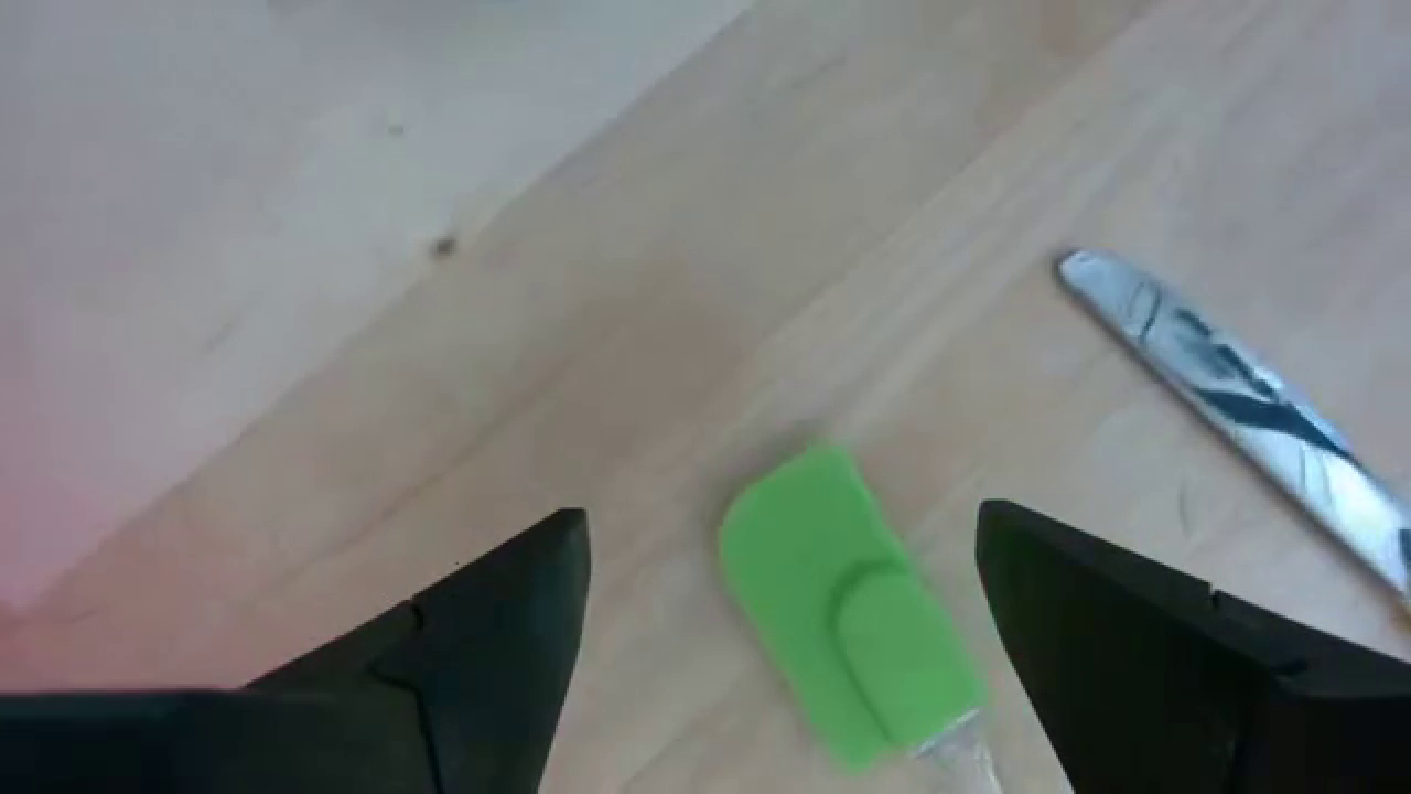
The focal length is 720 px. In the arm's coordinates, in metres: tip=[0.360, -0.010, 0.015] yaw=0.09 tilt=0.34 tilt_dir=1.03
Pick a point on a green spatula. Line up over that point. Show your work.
Green spatula: at (845, 612)
Spot straight below the gripper: (749, 505)
Offset right in the image ≈ 0.018 m
Offset up in the image ≈ -0.021 m
Image right, in the arm's axes = (cos(yaw), sin(yaw)) = (cos(0.09), sin(0.09)) = (0.996, 0.090)
Image up, in the arm's axes = (-sin(yaw), cos(yaw)) = (-0.090, 0.996)
Move = offset right × image right + offset up × image up = 0.018 × (0.996, 0.090) + (-0.021) × (-0.090, 0.996) = (0.020, -0.019) m
Goal = tip + move = (0.360, -0.010) + (0.020, -0.019) = (0.380, -0.029) m
Length of the move = √(0.020² + (-0.019)²) = 0.028 m
Lined up already (within 0.02 m)? 0.028 ≥ 0.02, so no
